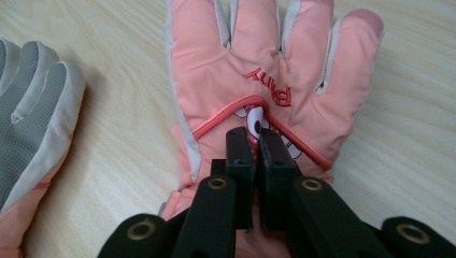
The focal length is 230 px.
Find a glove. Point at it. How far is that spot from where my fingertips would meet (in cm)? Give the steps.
Where the fingertips would meet: pixel (246, 142), depth ≈ 11.2 cm
Glove: pixel (290, 74), depth ≈ 12.0 cm
Ahead = object depth − fingertip depth = 12.0 − 11.2 = 0.8 cm
Right of the fingertips ≈ 2.4 cm
Down from the fingertips ≈ -3.4 cm
Total distance = √(ahead² + right² + down²) = √(0.8² + 2.4² + (-3.4)²) = 4.2 cm
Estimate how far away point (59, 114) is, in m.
0.153
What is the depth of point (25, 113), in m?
0.157
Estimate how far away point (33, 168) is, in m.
0.143
